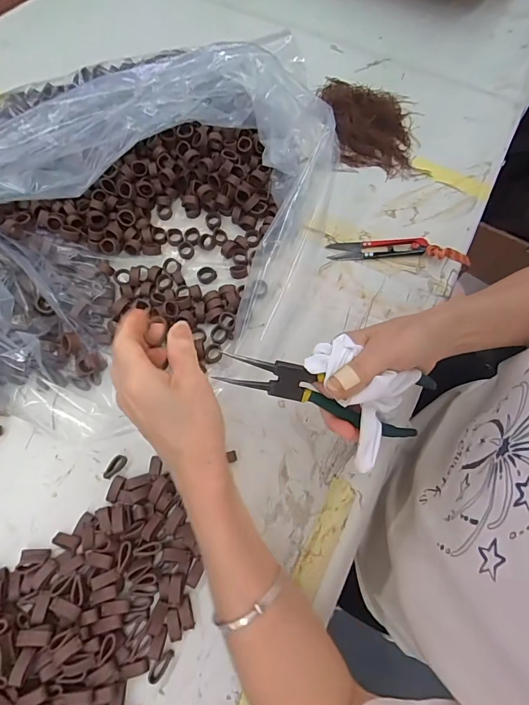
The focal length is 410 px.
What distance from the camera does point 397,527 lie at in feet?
1.30

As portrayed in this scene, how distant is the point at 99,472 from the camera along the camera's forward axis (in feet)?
1.23

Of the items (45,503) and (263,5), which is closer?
(45,503)

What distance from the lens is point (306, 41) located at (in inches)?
22.04

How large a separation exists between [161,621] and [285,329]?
0.28 meters

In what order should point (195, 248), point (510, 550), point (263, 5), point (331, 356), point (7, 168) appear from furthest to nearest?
point (263, 5)
point (195, 248)
point (7, 168)
point (331, 356)
point (510, 550)

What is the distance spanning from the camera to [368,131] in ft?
1.63

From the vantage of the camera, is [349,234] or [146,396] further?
[349,234]

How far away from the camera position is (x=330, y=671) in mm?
253

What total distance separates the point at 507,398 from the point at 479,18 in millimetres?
594

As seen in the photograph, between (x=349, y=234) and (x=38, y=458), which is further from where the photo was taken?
(x=349, y=234)

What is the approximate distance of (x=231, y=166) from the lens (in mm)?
446

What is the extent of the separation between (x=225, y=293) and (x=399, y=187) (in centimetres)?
25.0

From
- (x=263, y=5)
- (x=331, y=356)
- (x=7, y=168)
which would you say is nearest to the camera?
(x=331, y=356)

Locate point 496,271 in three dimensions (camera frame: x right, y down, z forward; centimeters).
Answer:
(44.4, -15.5, 78.2)

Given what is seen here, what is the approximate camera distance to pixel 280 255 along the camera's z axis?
44.3 centimetres

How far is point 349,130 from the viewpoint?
0.49 meters

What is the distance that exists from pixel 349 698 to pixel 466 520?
0.440ft

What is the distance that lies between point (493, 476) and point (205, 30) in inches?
27.95

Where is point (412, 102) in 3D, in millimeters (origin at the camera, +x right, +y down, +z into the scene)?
(186, -315, 516)

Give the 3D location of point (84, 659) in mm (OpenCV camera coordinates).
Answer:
(-136, 231, 308)

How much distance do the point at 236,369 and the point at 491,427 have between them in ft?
0.75

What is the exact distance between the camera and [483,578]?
0.24 meters
